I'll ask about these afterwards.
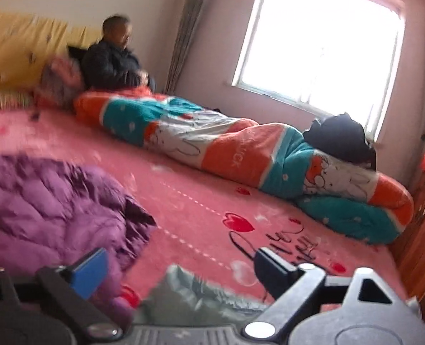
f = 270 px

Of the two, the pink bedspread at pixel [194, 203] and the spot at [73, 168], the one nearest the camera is the spot at [73, 168].
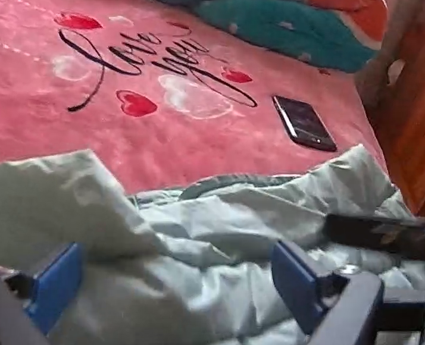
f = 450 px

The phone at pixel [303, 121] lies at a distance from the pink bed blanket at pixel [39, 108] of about 33.6 cm.
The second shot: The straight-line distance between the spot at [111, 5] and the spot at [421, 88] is 143.3 cm.
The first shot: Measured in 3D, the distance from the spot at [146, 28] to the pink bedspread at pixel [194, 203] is 221.3 cm.
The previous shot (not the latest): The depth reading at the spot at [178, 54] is 251.9 cm.
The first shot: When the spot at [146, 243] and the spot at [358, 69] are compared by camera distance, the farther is the spot at [358, 69].
